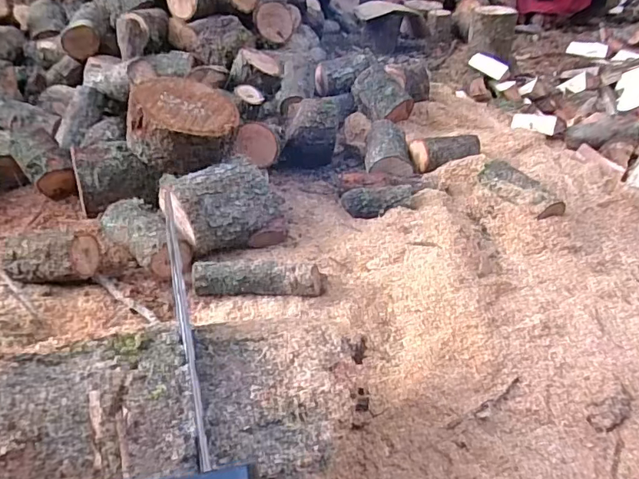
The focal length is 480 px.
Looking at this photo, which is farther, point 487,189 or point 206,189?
point 487,189

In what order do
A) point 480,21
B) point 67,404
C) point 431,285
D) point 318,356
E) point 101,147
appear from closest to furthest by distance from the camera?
point 67,404 → point 318,356 → point 431,285 → point 101,147 → point 480,21

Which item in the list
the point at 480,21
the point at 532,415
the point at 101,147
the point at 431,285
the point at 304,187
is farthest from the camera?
the point at 480,21

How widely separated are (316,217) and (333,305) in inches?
13.19

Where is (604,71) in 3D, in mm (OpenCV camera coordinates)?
(1299, -767, 2108)

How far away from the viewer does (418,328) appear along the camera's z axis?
3.522ft

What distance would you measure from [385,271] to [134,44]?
136.8 centimetres

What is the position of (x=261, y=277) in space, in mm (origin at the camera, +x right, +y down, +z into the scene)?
(-130, 87, 1108)

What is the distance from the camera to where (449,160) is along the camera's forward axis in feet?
5.063

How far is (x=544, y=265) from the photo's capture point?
1.213 m

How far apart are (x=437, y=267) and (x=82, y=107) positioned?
127.9 cm

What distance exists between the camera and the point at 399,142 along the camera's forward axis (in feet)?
5.226

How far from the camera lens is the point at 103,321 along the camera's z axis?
3.516 ft

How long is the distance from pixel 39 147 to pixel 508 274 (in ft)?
4.393

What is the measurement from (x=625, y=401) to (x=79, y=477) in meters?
0.969

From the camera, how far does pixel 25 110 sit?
1605 mm

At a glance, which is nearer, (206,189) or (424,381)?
(424,381)

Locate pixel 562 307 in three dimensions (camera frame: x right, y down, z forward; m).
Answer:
(0.581, 0.162, 1.114)

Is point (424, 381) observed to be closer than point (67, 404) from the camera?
No

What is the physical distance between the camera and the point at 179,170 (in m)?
1.249

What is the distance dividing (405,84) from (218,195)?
1015 millimetres

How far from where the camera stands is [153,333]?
2.226 feet

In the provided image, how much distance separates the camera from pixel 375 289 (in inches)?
45.76
